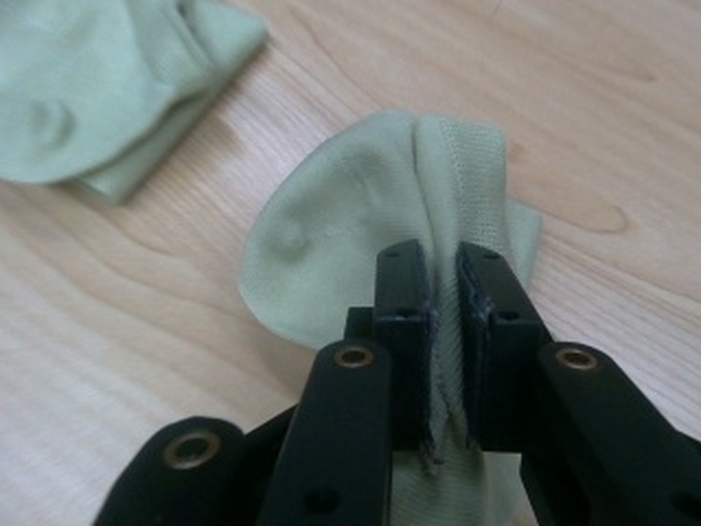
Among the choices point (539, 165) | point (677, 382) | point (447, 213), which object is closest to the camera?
point (447, 213)

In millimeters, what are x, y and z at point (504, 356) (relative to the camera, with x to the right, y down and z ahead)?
(23, 14, 68)

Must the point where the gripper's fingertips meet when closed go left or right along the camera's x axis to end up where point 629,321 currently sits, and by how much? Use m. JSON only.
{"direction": "right", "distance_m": 0.067}

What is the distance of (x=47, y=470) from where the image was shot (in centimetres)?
12.3

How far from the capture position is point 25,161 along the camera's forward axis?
13.4cm

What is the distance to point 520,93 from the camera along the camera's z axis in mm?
166

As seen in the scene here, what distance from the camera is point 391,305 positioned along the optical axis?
0.239 feet

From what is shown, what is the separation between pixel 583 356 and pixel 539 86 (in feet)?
0.438

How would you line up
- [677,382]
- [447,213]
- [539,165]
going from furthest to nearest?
[539,165], [677,382], [447,213]

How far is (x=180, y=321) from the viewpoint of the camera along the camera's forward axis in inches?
5.35

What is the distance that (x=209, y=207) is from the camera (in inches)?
5.84

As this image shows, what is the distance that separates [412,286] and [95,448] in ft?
0.320

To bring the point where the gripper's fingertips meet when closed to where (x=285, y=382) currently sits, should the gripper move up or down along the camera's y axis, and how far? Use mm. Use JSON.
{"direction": "down", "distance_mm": 26}

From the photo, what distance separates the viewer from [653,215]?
150 mm

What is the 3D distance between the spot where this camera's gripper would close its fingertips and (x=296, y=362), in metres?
0.044

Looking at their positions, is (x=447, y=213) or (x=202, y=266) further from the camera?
(x=202, y=266)

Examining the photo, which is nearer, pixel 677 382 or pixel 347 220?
pixel 347 220

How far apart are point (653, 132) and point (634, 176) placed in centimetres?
2.2

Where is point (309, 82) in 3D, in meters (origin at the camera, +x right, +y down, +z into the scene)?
(-0.014, -0.062, 0.166)

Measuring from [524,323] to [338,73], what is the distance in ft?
0.422

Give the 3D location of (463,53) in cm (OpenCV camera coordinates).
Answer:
(4.2, -7.7, 17.2)

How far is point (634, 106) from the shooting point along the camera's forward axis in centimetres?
16.6

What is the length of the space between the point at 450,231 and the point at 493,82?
100 millimetres

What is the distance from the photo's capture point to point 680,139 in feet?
0.528

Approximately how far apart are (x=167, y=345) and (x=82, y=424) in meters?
0.027

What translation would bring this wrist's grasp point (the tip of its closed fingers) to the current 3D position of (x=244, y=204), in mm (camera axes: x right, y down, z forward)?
(-50, -24, 37)

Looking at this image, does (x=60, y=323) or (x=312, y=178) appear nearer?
(x=312, y=178)
